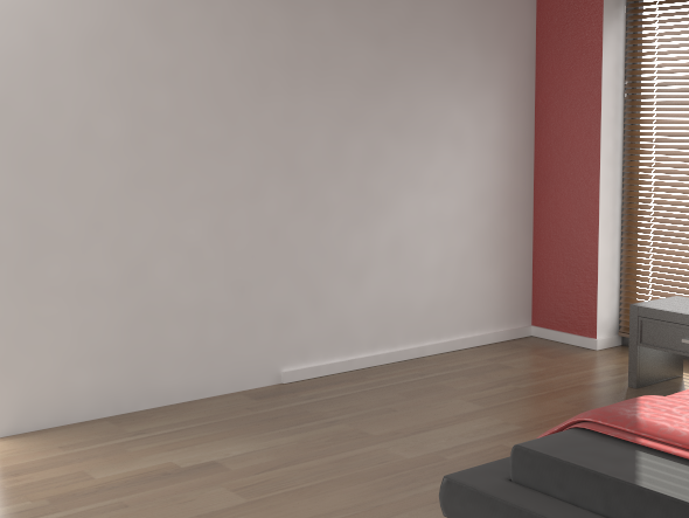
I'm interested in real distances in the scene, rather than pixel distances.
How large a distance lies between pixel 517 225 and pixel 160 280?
245 centimetres

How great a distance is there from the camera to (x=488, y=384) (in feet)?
17.6

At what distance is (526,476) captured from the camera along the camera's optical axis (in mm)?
3403

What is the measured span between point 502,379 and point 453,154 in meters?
1.33

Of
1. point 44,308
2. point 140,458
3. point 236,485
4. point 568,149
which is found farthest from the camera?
point 568,149

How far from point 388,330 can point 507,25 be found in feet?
6.40

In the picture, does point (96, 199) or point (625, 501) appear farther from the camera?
point (96, 199)

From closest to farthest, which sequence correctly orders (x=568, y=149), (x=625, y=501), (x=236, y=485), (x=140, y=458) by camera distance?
(x=625, y=501) < (x=236, y=485) < (x=140, y=458) < (x=568, y=149)

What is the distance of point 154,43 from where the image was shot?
471cm

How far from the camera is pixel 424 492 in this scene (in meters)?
3.86

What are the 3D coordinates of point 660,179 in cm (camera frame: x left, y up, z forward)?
(-179, 45, 589)

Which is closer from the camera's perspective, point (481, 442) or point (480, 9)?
point (481, 442)

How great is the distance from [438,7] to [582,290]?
1870 millimetres

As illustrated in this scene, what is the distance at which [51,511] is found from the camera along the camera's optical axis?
3.66m

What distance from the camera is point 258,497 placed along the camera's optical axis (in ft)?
12.5

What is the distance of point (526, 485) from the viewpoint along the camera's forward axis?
341 centimetres

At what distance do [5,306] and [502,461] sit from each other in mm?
2200

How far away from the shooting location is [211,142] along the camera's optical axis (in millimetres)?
4954

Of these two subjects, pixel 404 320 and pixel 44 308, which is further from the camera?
pixel 404 320

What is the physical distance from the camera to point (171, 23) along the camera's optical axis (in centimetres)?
475

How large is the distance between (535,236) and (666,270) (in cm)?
84

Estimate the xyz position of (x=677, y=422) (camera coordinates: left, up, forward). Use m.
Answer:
(-1.10, -0.54, 3.50)

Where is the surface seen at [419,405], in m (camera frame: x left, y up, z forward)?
(-0.36, -0.69, 4.99)
